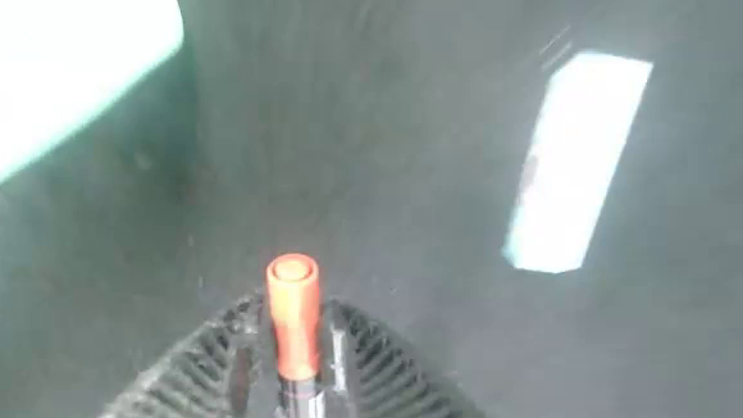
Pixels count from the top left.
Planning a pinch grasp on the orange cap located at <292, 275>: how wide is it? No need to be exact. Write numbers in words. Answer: Ten millimetres.
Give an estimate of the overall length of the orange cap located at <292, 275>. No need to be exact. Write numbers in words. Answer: Twenty-nine millimetres.
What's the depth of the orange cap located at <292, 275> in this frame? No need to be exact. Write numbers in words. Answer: One hundred twenty-seven millimetres.
